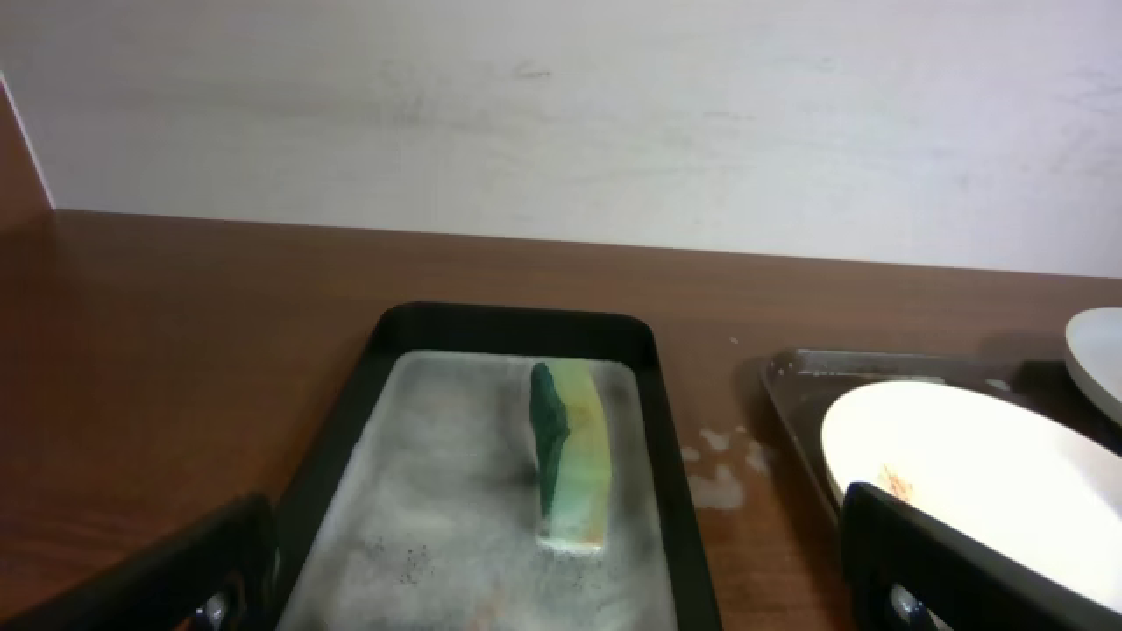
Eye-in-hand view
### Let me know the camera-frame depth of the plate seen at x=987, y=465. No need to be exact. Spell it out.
Fourteen inches.

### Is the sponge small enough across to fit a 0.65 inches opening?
Nope.

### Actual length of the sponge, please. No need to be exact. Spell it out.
Four inches.

